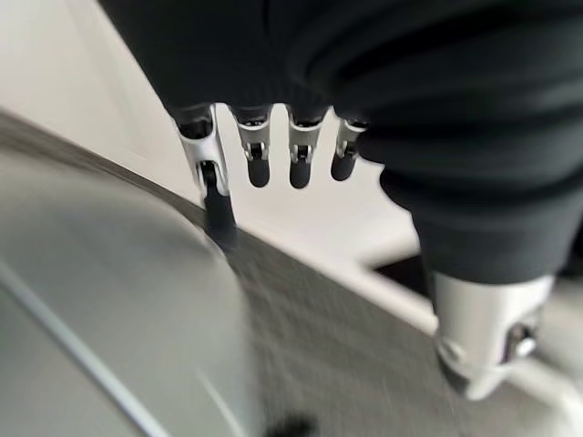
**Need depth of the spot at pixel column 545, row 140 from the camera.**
About 47 mm.

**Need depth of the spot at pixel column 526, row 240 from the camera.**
About 61 mm.

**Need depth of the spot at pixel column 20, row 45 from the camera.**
About 401 mm.

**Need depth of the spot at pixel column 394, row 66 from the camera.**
About 51 mm.

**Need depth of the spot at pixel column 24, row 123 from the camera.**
About 540 mm.

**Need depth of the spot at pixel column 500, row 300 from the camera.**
About 79 mm.

